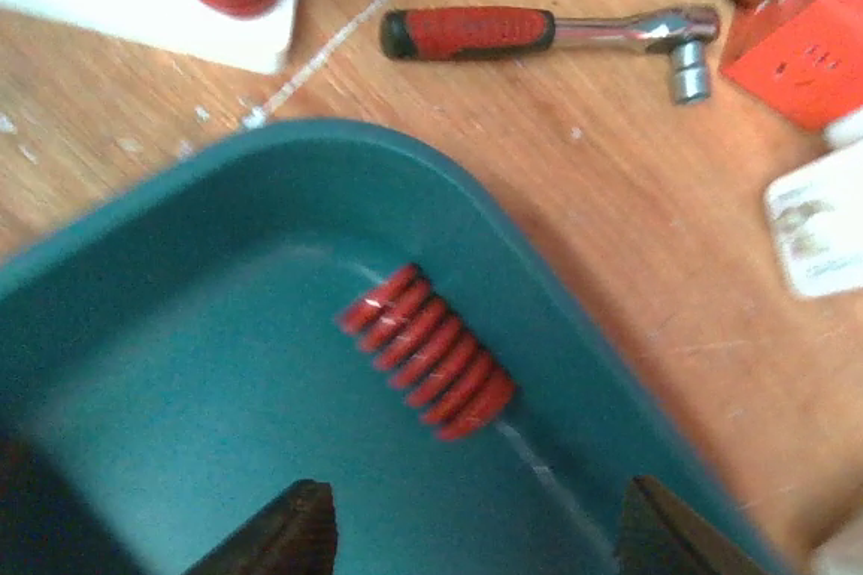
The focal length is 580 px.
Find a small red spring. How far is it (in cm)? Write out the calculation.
Pixel: (406, 323)
Opposite edges: (373, 290), (485, 423)
Span in pixels = √((485 − 373)² + (423 − 290)²) = 174 px
True span ≈ 5.1 cm
Distance = focal length × true span / span in pixels = 580 × 5.1 / 174 = 17.0 cm
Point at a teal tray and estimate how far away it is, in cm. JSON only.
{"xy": [184, 378], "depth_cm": 17.0}
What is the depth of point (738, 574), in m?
0.06
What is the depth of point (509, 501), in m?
0.20
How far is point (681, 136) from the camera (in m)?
0.26
